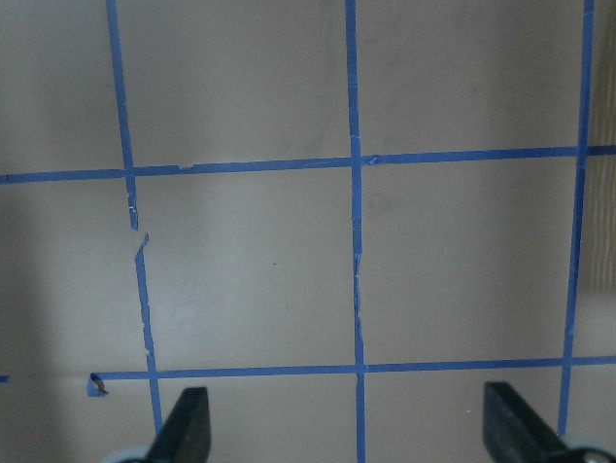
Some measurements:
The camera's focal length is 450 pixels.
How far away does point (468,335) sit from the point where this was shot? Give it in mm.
519mm.

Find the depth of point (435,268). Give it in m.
0.505m.

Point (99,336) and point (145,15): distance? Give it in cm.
36.0cm.

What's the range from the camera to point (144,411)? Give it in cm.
54.9cm.

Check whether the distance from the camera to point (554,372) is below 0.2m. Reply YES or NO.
NO.

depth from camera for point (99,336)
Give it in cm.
53.2cm.

